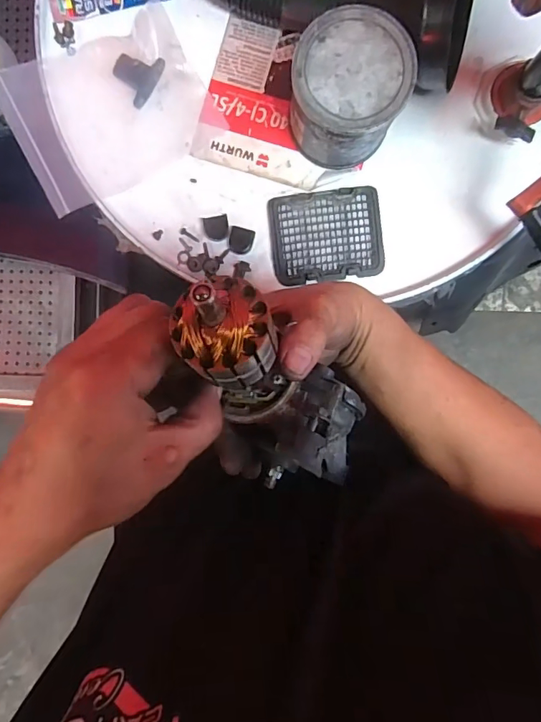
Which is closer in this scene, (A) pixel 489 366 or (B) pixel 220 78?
(B) pixel 220 78

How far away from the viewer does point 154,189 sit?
48.9 cm

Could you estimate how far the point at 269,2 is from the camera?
0.450 m

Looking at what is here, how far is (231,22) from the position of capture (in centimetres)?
48.2

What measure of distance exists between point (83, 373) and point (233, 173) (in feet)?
1.187

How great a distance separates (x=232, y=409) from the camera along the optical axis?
0.261 meters

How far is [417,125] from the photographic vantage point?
19.57 inches

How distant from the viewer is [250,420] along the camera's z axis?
264mm

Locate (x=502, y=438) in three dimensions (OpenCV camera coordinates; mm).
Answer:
(157, 52, 321)

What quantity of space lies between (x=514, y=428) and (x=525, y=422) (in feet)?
0.048

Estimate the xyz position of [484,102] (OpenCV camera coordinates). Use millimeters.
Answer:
(223, -271, 480)

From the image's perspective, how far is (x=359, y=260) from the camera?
1.593ft

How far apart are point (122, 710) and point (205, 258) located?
0.384 m

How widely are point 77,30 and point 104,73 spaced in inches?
2.41

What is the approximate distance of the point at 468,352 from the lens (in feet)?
4.364

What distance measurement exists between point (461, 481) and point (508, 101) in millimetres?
385

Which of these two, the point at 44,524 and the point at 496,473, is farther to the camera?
the point at 496,473

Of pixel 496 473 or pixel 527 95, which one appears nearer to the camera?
pixel 496 473

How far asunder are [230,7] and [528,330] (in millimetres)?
1208

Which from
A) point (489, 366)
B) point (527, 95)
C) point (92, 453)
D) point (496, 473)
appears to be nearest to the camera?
point (92, 453)

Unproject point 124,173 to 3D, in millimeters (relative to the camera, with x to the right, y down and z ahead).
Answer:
(-156, -200, 485)

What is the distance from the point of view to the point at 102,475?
0.204 m

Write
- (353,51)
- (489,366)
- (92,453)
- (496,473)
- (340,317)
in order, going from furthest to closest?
(489,366), (353,51), (496,473), (340,317), (92,453)
